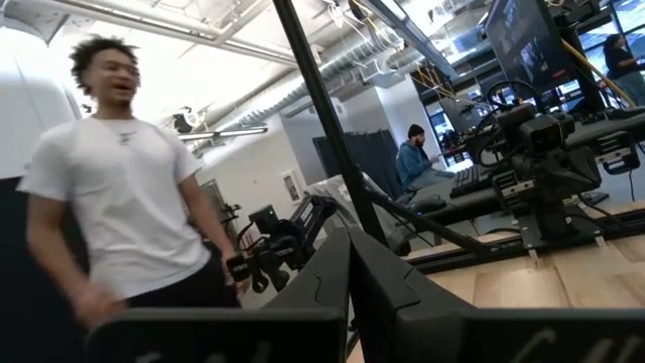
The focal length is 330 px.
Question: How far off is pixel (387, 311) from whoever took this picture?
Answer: 66 millimeters

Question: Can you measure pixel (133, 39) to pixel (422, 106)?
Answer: 4190 millimeters

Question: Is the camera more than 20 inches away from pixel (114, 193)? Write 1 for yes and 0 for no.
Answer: 1

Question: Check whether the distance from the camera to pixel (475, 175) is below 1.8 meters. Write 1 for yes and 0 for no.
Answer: 1

